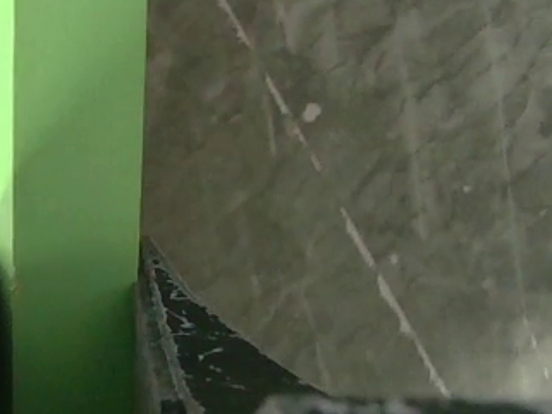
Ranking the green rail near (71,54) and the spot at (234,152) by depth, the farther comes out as the spot at (234,152).
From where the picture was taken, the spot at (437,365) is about 11.2 inches away.
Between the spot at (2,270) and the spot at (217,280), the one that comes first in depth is the spot at (2,270).
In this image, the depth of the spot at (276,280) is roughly 12.2 inches.
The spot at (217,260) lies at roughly 12.6 inches from the camera.
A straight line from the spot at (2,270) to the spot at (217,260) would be 8.2 inches long.
